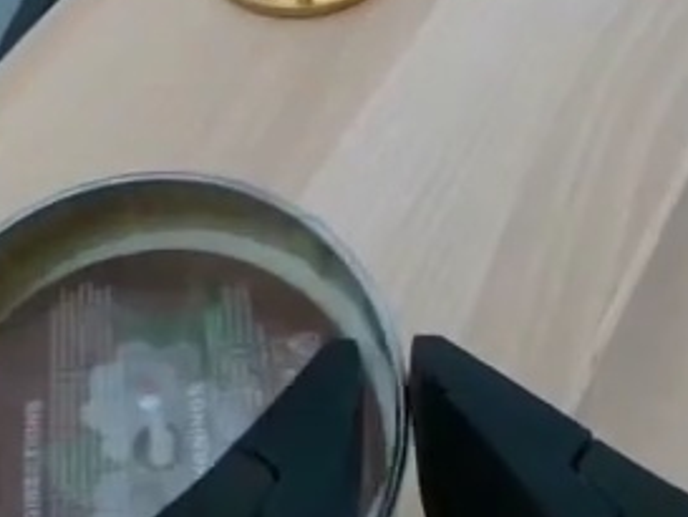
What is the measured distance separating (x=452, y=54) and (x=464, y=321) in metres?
0.086

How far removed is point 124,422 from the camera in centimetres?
13.1

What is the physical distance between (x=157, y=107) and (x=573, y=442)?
0.196m

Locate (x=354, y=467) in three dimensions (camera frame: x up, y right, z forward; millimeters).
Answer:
(-19, 1, 75)

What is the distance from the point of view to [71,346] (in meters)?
0.136

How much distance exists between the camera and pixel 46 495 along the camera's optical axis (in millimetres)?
125

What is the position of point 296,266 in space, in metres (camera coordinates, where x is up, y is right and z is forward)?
(-0.001, -0.008, 0.137)

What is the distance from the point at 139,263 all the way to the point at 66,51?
0.463 ft

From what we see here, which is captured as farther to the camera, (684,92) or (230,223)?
(684,92)

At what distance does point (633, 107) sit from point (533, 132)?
0.031 metres

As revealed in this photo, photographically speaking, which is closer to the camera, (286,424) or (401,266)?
(286,424)

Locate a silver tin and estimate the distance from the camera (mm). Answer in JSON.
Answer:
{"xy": [119, 402], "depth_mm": 132}

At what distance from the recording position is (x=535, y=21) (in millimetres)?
254

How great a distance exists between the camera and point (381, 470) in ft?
0.393

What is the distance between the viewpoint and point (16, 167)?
237 millimetres

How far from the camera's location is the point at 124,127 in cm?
24.2

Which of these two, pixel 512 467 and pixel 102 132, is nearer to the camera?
pixel 512 467

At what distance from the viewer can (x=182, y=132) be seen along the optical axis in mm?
241
